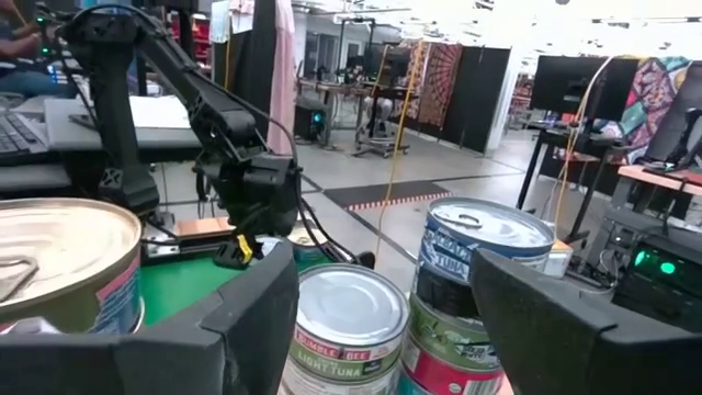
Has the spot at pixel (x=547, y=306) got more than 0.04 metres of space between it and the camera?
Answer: yes
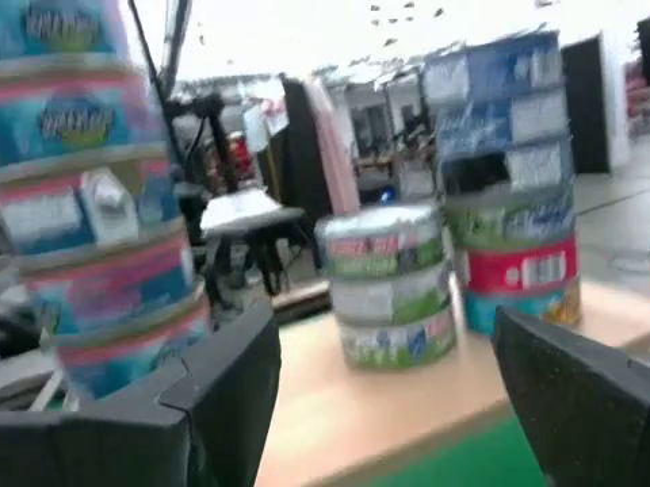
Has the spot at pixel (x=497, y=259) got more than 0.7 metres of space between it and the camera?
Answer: no
